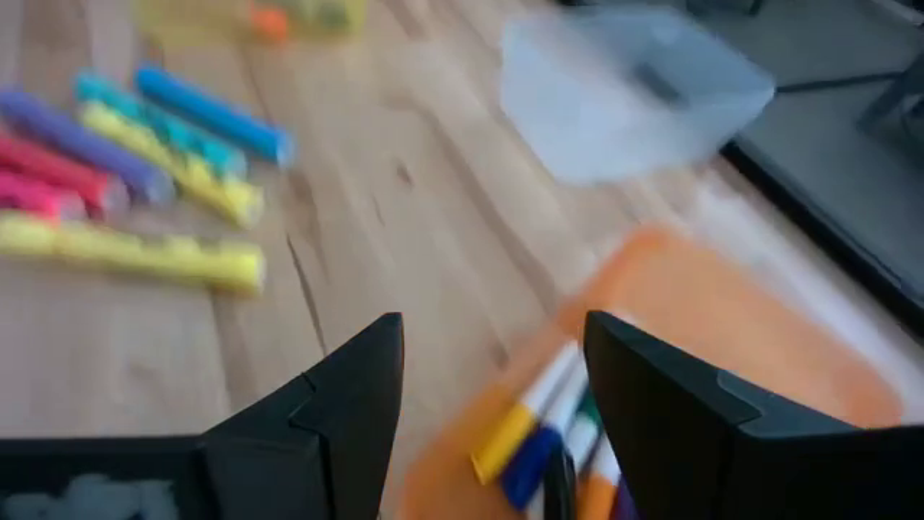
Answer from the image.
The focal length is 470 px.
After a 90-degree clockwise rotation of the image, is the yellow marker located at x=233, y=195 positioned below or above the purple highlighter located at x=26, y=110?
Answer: Below
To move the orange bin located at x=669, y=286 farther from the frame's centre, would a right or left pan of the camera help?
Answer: Left
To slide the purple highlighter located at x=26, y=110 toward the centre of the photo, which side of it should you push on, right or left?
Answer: Left
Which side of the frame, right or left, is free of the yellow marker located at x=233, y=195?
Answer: Right
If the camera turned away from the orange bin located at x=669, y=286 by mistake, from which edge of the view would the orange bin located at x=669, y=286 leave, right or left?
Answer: Right
